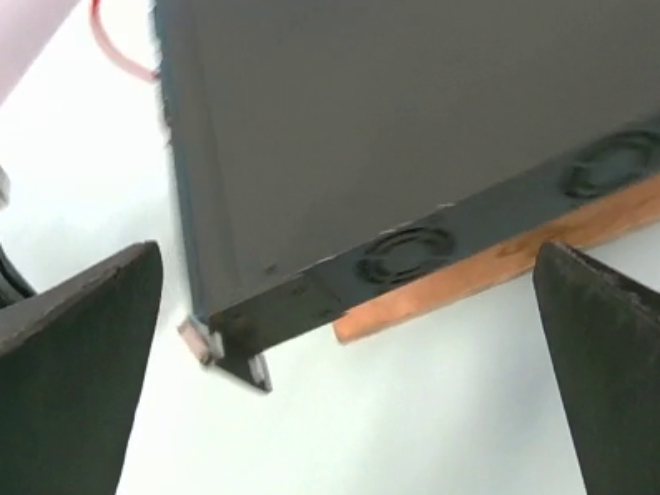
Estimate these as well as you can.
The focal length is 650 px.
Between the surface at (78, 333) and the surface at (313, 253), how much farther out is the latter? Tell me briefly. Estimated 13.4 centimetres.
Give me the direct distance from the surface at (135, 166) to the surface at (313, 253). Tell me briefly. ~55.0 centimetres
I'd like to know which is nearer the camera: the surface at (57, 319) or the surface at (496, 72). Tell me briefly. It looks like the surface at (57, 319) is nearer.
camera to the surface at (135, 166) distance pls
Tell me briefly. It's about 74.0 centimetres away.
